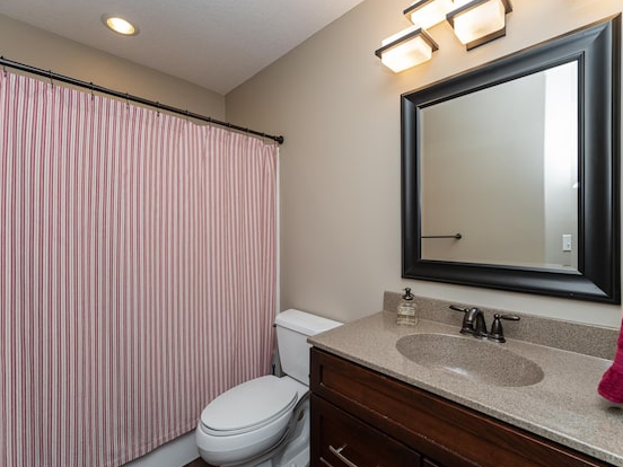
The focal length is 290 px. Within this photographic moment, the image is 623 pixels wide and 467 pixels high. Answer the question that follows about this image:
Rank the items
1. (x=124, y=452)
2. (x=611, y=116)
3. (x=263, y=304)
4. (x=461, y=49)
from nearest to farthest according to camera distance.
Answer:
(x=611, y=116) < (x=461, y=49) < (x=124, y=452) < (x=263, y=304)

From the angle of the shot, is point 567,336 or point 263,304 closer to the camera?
point 567,336

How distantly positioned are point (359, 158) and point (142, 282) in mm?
1279

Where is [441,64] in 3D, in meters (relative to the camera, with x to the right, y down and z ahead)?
(0.56, -0.72, 1.23)

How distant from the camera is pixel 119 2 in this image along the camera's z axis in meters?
1.54

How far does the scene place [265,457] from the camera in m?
1.38

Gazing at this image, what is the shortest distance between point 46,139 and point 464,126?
1.74 meters

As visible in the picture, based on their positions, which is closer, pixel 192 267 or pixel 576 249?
pixel 576 249

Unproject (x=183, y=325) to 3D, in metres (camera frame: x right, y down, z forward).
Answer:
(-0.70, 0.51, 1.66)

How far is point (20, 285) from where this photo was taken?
1.24 metres

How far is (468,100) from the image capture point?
1164 millimetres

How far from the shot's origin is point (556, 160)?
3.16ft

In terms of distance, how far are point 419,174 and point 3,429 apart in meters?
1.98

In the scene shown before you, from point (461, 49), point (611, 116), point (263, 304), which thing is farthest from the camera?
point (263, 304)

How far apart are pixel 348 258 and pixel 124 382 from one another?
1.27 m

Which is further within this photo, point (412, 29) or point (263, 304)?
point (263, 304)

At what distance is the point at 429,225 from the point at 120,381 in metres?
1.65

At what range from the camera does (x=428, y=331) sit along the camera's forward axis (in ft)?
3.80

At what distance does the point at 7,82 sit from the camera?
1192 millimetres

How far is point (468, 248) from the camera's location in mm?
1179

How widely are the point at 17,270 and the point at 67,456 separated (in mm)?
850

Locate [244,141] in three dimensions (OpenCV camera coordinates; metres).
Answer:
(-0.42, -0.58, 1.88)

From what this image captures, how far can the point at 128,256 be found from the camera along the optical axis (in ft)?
4.92
